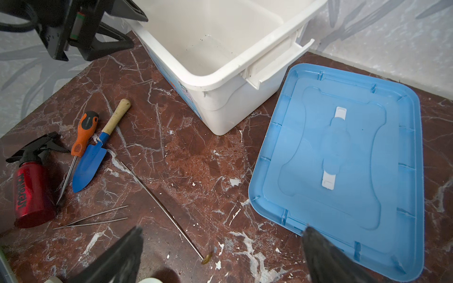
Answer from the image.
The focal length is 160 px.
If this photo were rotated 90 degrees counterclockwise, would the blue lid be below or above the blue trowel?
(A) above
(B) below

(A) above

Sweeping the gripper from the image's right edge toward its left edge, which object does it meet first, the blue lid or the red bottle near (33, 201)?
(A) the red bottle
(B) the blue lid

(B) the blue lid

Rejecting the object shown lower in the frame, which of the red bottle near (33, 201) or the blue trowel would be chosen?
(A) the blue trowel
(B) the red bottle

(A) the blue trowel

